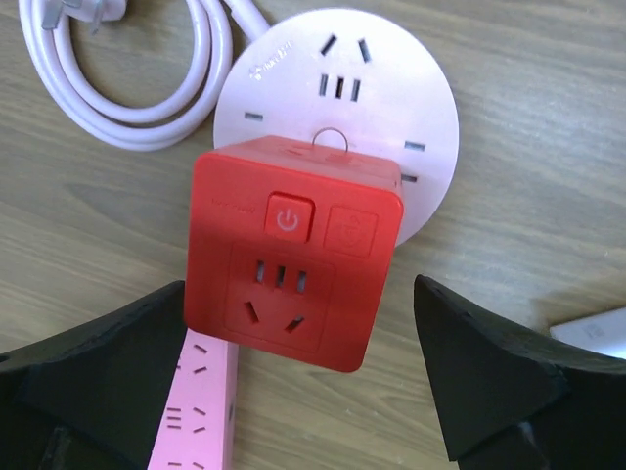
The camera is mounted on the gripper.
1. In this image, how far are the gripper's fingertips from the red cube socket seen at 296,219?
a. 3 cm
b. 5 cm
b. 5 cm
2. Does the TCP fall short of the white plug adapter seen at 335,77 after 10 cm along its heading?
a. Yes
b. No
b. No
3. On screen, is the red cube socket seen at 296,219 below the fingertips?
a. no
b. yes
a. no
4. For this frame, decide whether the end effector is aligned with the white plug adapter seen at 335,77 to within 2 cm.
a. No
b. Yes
a. No
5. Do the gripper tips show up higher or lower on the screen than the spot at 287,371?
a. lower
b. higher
b. higher
